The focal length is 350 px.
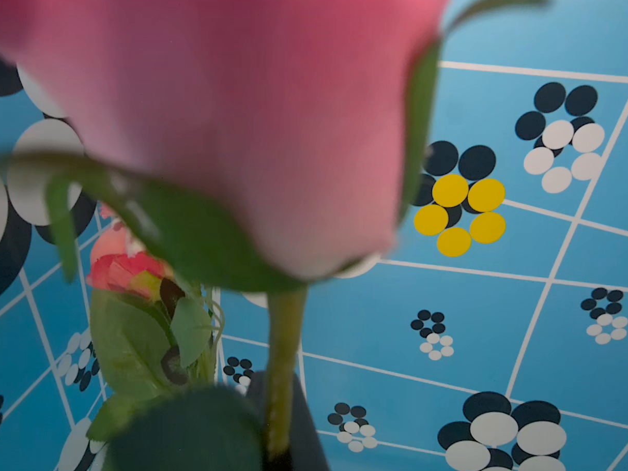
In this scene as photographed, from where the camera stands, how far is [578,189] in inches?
14.44

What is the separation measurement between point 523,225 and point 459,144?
107mm

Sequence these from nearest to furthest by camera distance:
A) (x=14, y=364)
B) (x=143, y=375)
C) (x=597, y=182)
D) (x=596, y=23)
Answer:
1. (x=143, y=375)
2. (x=14, y=364)
3. (x=596, y=23)
4. (x=597, y=182)

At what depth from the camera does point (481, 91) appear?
32.5 cm

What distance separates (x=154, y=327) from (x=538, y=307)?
16.09 inches

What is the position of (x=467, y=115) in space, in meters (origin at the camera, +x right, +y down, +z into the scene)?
(0.140, -0.106, 0.335)

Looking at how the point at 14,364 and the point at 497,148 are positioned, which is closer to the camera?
the point at 14,364

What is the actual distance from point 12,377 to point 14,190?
134mm

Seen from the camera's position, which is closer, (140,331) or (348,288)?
(140,331)

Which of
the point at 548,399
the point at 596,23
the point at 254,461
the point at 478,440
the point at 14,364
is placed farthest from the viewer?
the point at 478,440

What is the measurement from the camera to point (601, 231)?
38.6cm

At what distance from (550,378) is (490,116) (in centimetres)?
31.4

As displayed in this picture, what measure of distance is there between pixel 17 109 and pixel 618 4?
0.464 m

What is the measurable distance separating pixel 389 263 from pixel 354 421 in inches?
9.39

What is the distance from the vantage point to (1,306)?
22.1cm

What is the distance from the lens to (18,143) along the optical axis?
0.208 m

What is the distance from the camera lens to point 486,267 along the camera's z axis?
0.407 meters

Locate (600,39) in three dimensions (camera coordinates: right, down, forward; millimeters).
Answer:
(237, -155, 308)

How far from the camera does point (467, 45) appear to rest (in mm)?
308

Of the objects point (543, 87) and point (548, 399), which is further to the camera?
point (548, 399)

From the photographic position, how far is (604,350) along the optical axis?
45.2 cm

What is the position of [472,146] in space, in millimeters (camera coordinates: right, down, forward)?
(148, -82, 347)

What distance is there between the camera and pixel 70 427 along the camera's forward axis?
32.9 centimetres
